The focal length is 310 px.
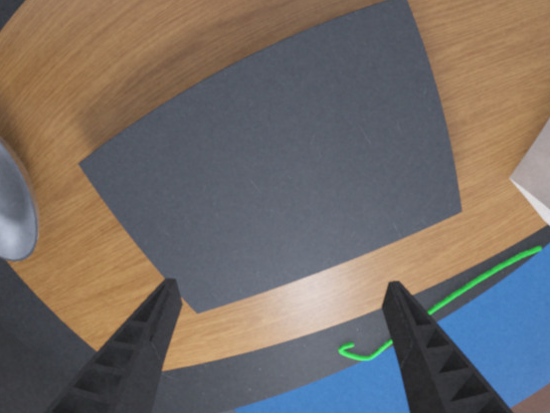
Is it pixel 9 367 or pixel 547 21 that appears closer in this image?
pixel 547 21

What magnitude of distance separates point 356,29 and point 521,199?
0.24m

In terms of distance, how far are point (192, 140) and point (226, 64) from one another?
57 millimetres

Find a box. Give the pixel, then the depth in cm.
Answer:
(286, 160), 19.8 cm

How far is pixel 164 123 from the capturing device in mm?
185

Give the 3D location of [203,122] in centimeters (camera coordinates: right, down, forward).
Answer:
(-4.5, -5.2, 18.5)

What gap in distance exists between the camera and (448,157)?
0.640ft

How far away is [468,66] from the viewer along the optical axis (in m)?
0.18

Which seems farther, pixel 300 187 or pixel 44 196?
pixel 44 196

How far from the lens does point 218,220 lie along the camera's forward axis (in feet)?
0.72

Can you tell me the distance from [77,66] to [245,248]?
7.62 inches

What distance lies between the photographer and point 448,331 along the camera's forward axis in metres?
1.48

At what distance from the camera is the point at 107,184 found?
0.672 ft

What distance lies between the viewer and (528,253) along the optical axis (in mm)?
269

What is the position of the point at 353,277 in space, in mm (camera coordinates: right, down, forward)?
(74, 67, 281)

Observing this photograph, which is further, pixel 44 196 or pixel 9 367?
pixel 9 367

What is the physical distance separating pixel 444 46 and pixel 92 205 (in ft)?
1.02

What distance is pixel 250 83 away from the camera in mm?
173
